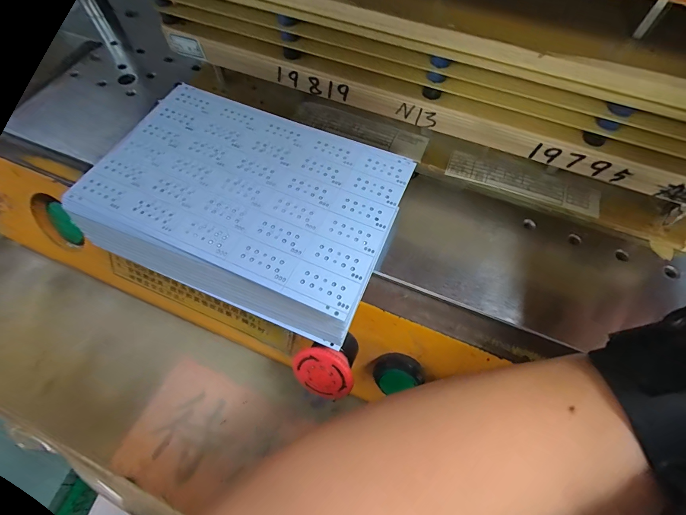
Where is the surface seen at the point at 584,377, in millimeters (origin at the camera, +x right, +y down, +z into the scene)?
(84, 42, 116)

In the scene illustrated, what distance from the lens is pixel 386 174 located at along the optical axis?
0.193 m

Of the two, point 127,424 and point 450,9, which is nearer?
point 450,9

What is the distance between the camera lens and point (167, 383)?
255 millimetres

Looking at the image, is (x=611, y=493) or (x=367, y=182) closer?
(x=611, y=493)

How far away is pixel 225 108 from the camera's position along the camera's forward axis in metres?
0.208

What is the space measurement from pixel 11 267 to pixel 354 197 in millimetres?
326

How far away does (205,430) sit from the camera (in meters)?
0.239

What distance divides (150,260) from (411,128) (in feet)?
0.660

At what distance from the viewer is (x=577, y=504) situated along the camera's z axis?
100 millimetres

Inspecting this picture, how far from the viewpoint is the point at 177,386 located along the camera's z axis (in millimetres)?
255

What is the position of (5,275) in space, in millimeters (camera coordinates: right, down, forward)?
(-299, 16, 294)

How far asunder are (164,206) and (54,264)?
7.95 inches

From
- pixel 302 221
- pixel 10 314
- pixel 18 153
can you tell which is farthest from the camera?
pixel 10 314

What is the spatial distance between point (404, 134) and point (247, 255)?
155 mm

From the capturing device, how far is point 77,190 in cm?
17.8

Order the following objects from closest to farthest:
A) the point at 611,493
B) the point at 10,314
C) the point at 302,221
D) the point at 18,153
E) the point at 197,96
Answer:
the point at 611,493, the point at 302,221, the point at 197,96, the point at 18,153, the point at 10,314

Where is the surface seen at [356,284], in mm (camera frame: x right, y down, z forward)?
(7, 13, 162)

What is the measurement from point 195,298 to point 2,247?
210 millimetres

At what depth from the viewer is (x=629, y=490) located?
0.322 feet

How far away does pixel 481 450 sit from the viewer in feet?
0.360

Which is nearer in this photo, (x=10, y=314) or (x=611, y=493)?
(x=611, y=493)

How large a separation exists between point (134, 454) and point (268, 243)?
19.3 centimetres
